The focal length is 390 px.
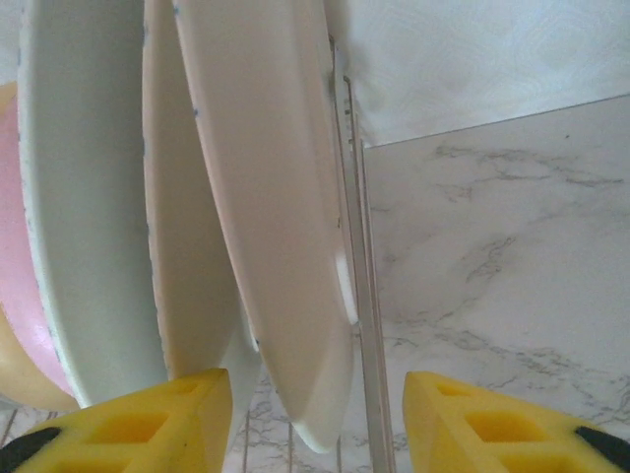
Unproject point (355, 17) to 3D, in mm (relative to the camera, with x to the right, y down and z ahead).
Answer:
(27, -146, 252)

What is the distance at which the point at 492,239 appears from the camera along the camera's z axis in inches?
10.08

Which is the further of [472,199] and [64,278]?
[472,199]

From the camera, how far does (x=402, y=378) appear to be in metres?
0.235

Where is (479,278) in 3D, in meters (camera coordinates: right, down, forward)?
(0.105, 0.025, 0.247)

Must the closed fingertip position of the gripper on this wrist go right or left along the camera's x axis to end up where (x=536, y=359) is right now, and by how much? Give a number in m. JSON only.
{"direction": "right", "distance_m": 0.121}

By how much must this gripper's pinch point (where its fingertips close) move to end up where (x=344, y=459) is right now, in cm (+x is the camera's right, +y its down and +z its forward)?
(1.7, 9.3, 13.3)

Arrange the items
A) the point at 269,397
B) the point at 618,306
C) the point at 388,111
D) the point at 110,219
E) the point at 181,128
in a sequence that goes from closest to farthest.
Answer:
1. the point at 181,128
2. the point at 110,219
3. the point at 618,306
4. the point at 269,397
5. the point at 388,111

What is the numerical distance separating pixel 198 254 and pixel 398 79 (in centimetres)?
25.7

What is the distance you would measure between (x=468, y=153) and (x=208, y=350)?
0.272 metres

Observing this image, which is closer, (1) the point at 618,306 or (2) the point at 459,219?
(1) the point at 618,306

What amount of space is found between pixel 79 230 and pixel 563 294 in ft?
0.789

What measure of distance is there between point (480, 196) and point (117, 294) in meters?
0.252

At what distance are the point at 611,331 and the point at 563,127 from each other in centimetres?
15.0

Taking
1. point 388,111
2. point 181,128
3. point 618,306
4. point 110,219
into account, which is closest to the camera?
point 181,128

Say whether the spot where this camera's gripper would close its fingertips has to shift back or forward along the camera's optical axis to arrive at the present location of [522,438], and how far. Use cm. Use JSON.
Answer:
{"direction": "back", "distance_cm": 2.5}

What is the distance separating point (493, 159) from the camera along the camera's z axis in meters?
0.288

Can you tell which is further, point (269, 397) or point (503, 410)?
point (269, 397)

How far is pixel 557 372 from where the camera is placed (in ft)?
0.665

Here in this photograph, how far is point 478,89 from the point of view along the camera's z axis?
0.283 m

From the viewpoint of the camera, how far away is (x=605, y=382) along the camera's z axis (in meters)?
0.192

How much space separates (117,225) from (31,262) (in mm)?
82

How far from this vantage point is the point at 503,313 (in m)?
0.230

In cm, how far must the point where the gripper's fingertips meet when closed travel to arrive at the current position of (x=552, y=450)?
5.0

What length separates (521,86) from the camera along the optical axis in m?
0.276

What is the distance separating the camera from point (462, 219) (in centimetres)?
27.4

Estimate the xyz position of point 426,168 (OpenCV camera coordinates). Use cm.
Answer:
(9.0, -5.7, 31.0)
